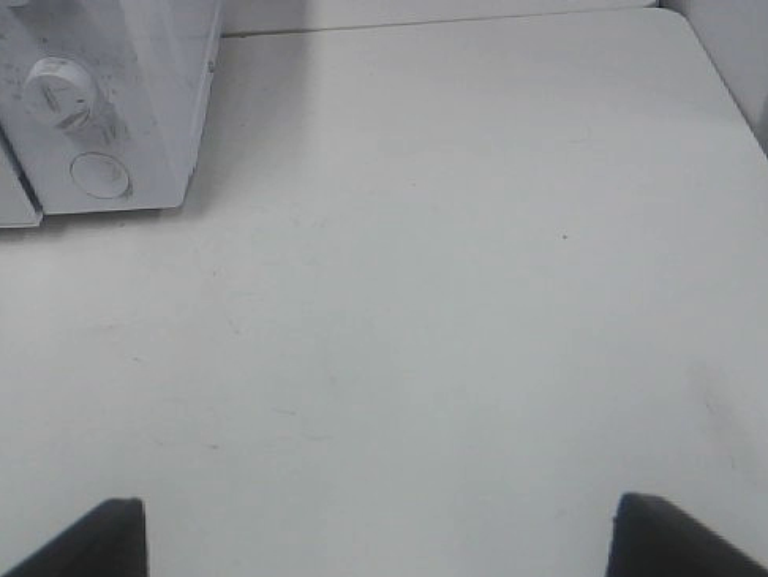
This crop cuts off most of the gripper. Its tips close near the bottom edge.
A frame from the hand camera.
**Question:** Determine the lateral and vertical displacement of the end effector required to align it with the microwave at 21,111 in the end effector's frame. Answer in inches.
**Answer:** left 7.9, up 1.4

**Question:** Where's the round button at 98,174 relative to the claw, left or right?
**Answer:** left

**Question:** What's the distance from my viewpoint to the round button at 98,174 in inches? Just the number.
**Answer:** 19.7

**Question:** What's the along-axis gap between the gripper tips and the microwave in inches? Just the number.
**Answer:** 15.3

